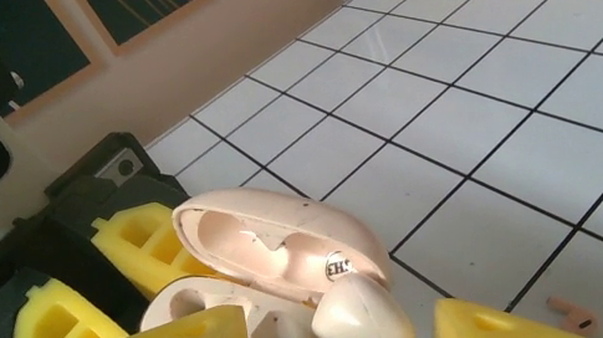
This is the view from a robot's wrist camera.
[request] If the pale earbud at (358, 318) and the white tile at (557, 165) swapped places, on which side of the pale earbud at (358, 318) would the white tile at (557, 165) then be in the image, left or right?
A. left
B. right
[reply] A
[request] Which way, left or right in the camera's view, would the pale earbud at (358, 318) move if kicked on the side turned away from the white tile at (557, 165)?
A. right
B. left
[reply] A
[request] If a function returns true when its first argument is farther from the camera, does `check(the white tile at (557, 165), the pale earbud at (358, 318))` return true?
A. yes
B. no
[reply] A
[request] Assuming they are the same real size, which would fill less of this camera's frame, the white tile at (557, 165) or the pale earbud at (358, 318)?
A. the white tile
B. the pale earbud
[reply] A
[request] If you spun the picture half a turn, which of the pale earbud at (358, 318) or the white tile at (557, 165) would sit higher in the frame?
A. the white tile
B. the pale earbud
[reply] B
